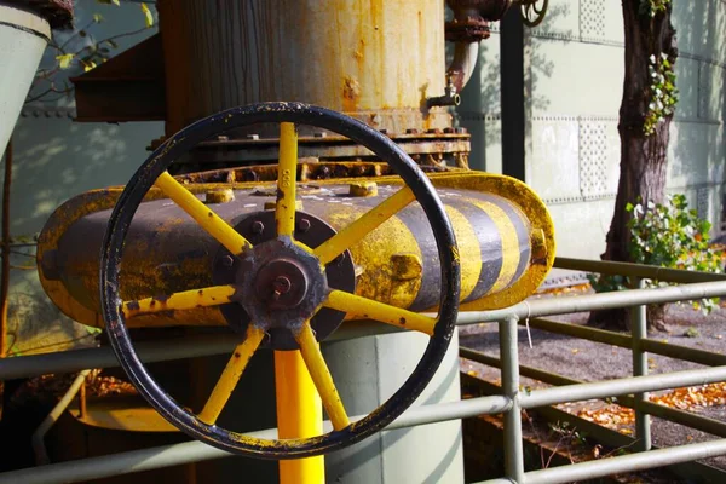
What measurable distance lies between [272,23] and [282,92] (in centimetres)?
22

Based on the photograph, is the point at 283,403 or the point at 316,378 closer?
the point at 316,378

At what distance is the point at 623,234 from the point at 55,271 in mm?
5789

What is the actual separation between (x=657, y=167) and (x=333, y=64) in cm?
512

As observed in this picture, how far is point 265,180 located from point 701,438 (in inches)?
118

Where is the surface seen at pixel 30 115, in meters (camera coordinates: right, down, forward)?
(-2.38, -0.91, 5.89)

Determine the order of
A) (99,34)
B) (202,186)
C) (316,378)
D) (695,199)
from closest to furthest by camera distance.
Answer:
(316,378), (202,186), (99,34), (695,199)

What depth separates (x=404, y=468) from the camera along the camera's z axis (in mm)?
3020

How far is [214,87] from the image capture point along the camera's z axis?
275 centimetres

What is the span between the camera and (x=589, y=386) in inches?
113

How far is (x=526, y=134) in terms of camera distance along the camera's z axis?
28.2 feet

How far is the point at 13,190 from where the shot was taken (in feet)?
19.1

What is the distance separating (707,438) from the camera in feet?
14.0

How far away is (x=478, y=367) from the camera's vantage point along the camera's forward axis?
240 inches

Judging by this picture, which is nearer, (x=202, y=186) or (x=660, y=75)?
(x=202, y=186)

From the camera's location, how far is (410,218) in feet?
6.54

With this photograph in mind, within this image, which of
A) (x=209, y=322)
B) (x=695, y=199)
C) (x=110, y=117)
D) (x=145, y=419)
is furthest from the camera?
(x=695, y=199)

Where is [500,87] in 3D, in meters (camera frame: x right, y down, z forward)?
(1.48, -1.66, 8.86)

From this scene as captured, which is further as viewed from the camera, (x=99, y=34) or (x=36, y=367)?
(x=99, y=34)

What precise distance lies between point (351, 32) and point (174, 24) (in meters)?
0.64

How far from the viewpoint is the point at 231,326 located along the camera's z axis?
172cm

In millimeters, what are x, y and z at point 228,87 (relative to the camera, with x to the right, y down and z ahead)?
(-447, -511, 2721)

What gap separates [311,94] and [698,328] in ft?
18.2
